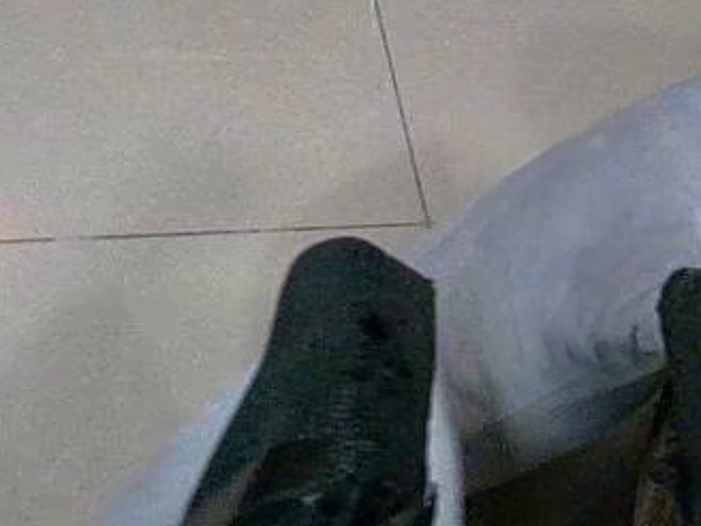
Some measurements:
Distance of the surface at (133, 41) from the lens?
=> 39.7 inches
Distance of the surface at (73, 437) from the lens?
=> 28.0 inches
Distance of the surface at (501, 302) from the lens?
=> 18.0 inches
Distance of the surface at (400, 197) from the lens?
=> 35.0 inches
